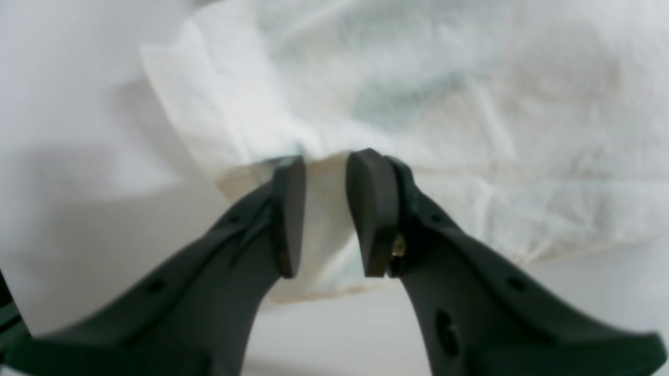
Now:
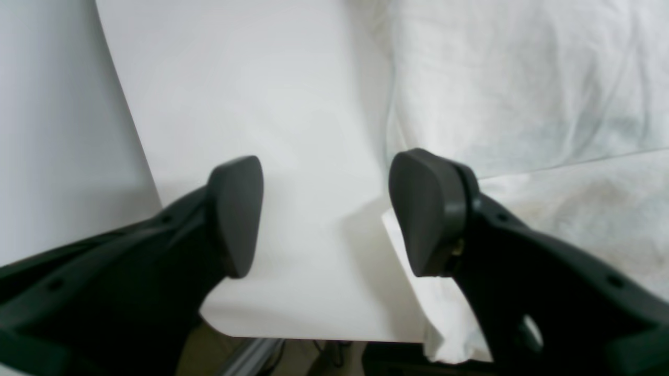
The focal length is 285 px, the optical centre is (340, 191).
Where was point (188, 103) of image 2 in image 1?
out of view
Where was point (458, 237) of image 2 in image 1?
on the gripper
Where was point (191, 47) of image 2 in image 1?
out of view
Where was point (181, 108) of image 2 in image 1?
out of view
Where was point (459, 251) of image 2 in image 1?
on the gripper
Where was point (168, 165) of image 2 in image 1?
out of view
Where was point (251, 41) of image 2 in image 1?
out of view
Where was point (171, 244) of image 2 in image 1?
on the gripper
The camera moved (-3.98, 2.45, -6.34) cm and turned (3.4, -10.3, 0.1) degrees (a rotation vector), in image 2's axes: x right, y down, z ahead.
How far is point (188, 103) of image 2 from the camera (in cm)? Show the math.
Same point in image 1: out of view, so can't triangulate
Depth by eye ≈ 26.3 cm
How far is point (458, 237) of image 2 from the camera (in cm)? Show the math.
Same point in image 1: it moves with the camera, so can't triangulate
Depth by eye ≈ 7.4 cm
